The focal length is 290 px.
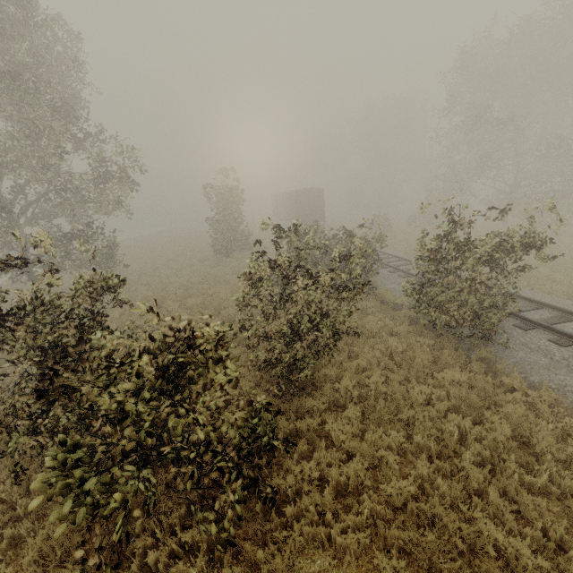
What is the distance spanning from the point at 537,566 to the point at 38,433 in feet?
26.3

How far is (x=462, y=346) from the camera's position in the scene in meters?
8.85

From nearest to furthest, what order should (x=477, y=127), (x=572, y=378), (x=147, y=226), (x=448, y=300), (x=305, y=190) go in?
(x=572, y=378) < (x=448, y=300) < (x=477, y=127) < (x=305, y=190) < (x=147, y=226)

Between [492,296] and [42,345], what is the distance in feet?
36.0

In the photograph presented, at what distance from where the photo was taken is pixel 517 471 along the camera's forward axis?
499cm

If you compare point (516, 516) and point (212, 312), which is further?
point (212, 312)

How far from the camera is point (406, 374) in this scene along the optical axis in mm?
7844

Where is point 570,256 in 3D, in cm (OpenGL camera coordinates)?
(1656, 175, -1669)

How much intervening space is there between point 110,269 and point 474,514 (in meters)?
19.6

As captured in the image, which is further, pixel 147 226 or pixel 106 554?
pixel 147 226

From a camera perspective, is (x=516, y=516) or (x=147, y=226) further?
(x=147, y=226)

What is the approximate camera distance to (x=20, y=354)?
4375 millimetres

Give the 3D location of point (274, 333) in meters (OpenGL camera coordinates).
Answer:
(-0.31, -1.19, -7.27)

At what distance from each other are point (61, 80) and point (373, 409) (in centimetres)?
1992

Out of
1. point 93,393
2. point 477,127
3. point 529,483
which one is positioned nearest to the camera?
point 93,393

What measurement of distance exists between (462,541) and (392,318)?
7651 mm

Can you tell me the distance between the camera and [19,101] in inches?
392

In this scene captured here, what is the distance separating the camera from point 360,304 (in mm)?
12016

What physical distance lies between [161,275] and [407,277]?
16610 mm

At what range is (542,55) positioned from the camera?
21141 mm

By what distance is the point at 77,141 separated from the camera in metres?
13.1
